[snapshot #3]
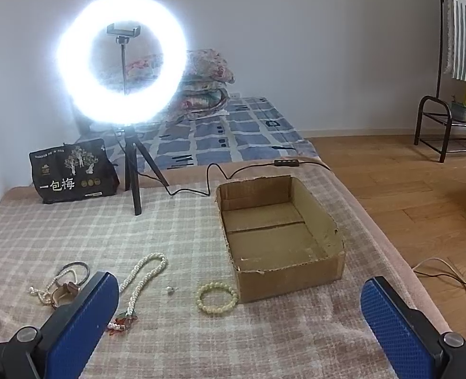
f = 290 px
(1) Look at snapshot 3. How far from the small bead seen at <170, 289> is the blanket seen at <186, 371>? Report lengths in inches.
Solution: Straight line: 5.8 inches.
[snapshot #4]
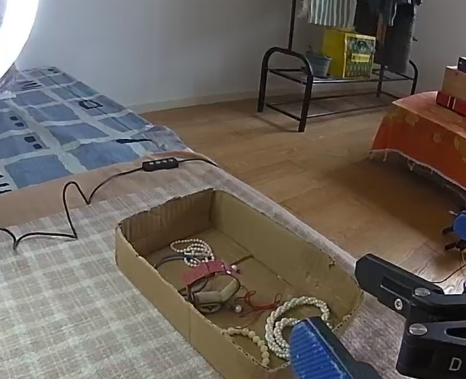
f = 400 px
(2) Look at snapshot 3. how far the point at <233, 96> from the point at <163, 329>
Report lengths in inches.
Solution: 65.5 inches
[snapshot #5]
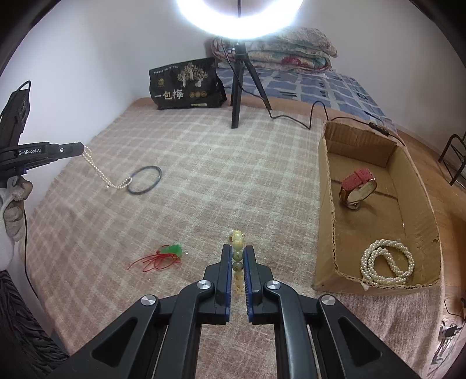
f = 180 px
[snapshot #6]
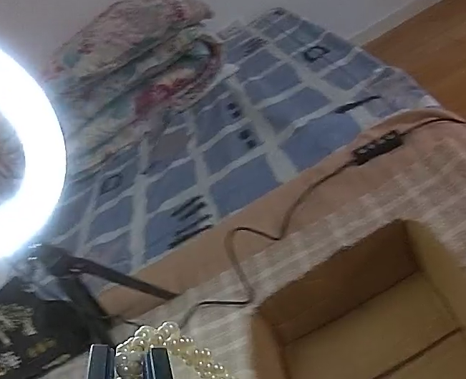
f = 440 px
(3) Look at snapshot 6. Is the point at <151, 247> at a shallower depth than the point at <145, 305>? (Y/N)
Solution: N
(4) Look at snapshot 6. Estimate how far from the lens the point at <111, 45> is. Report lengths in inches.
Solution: Estimated at 41.0 inches.
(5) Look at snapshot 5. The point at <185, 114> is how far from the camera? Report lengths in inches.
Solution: That's 17.4 inches.
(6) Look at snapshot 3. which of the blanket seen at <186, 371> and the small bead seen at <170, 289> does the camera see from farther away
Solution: The small bead is further.
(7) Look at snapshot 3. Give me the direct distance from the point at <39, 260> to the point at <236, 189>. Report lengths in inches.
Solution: Roughly 17.5 inches in a straight line.
